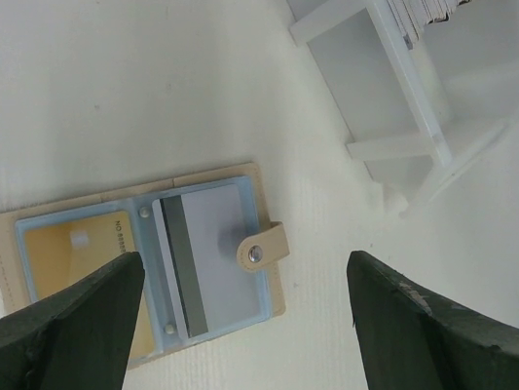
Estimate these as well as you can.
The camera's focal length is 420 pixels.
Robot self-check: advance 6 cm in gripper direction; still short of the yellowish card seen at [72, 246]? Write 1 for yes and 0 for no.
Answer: 0
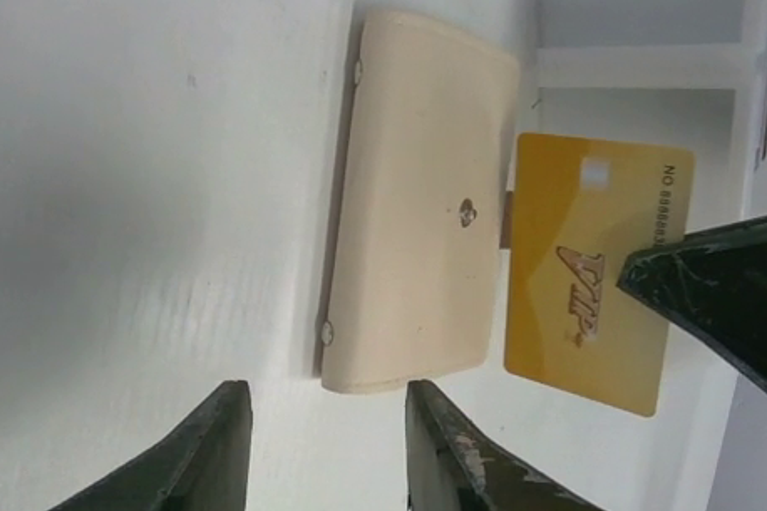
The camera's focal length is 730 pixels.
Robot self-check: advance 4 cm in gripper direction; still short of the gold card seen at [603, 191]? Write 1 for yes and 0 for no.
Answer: 1
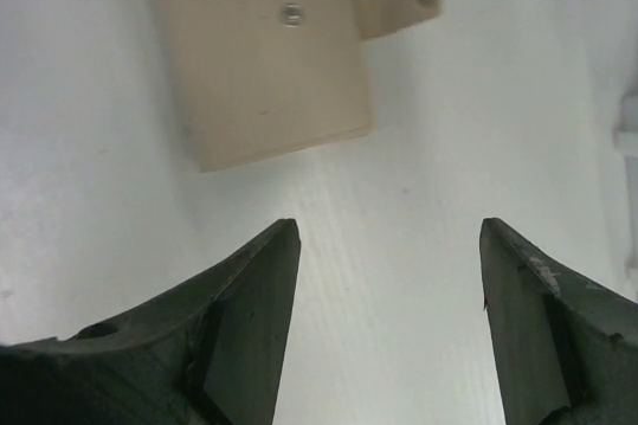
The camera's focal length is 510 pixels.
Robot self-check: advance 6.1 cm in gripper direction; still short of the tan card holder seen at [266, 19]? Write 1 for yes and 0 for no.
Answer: 1
